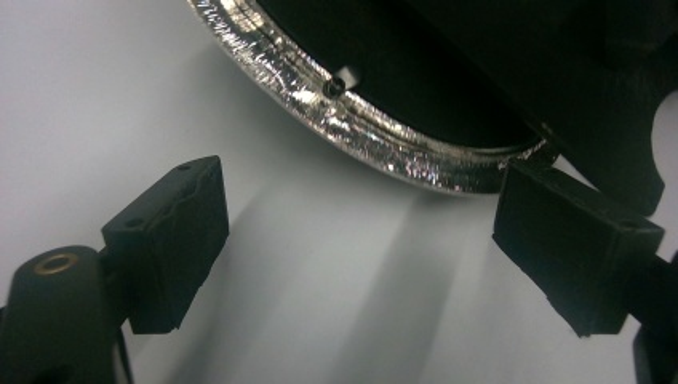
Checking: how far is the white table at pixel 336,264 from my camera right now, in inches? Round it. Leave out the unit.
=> 4
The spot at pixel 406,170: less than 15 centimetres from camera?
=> yes
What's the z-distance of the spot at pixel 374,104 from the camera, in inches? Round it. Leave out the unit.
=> 4
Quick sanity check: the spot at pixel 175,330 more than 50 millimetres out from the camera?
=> yes
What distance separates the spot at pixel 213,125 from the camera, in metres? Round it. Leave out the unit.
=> 0.12
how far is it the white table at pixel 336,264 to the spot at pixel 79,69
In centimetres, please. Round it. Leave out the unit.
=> 11
